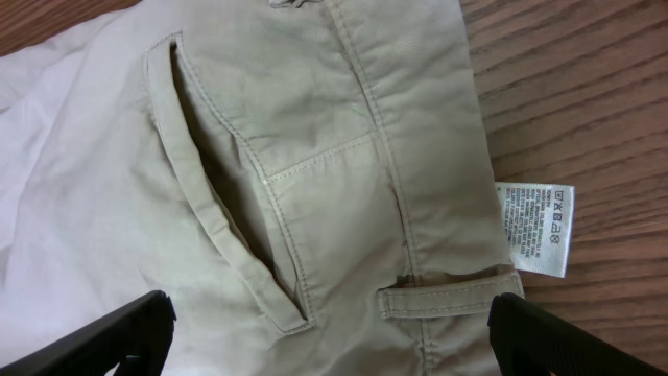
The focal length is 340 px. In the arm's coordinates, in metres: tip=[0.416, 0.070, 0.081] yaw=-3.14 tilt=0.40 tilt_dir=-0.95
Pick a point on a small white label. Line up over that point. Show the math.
Small white label: pixel (537, 204)
Spot straight below the gripper: (367, 241)
Error right in the image ≈ 0.077 m
Error up in the image ≈ 0.021 m
Image right, in the arm's axes = (cos(yaw), sin(yaw)) = (cos(-3.14), sin(-3.14)) = (-1.000, -0.002)
Image up, in the arm's axes = (-sin(yaw), cos(yaw)) = (0.002, -1.000)
Move = error right · image right + error up · image up = 0.077 · (-1.000, -0.002) + 0.021 · (0.002, -1.000) = (-0.077, -0.021) m
New position = tip + move = (0.416, 0.070) + (-0.077, -0.021) = (0.339, 0.049) m
Length of the move = √((-0.077)² + (-0.021)²) = 0.080 m
Lined up before the move (within 0.02 m)? 0.080 ≥ 0.02, so no
